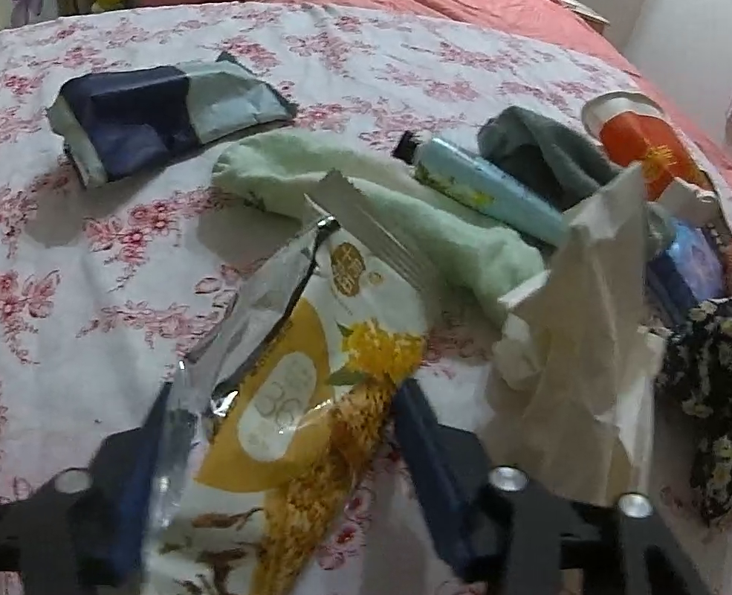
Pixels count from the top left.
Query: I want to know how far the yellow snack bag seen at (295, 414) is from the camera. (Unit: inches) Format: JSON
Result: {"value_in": 3.9}
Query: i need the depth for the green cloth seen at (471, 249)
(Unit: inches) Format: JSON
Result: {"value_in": 5.9}
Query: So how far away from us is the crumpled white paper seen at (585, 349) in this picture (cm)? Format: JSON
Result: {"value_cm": 10.3}
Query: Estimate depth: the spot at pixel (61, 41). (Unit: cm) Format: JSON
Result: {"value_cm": 25.1}
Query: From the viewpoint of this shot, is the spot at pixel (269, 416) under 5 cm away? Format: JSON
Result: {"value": false}
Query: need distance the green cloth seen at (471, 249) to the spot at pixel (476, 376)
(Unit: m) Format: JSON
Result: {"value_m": 0.042}
